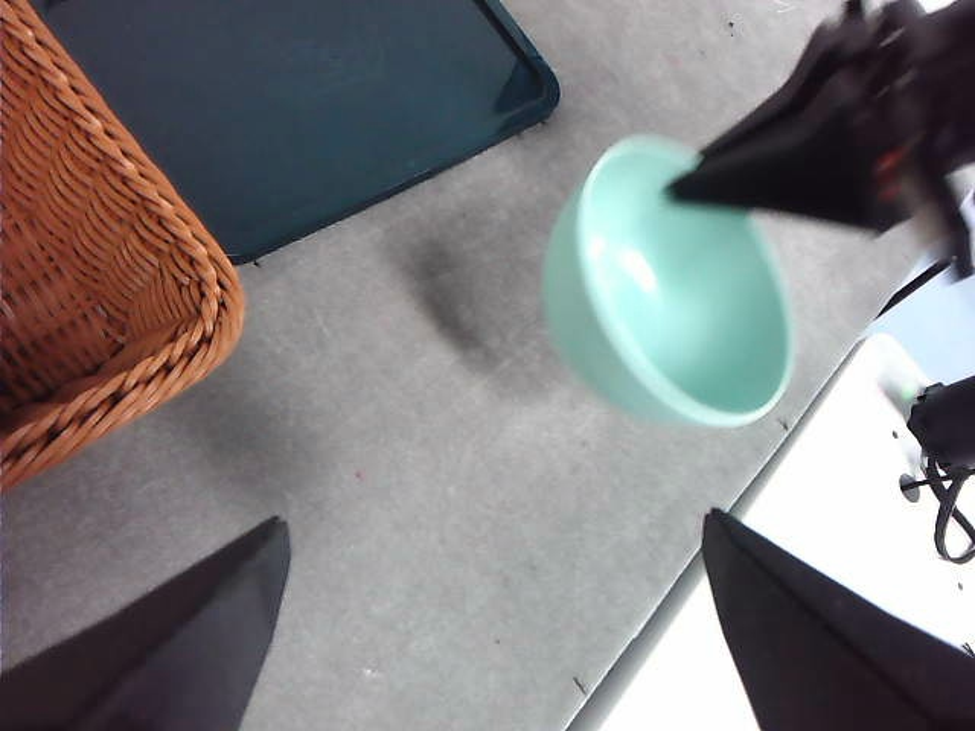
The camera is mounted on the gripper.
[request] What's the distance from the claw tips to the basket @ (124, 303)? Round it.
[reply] 0.22m, roughly.
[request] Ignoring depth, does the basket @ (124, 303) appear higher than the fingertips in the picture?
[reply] Yes.
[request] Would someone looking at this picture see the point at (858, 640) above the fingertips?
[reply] No.
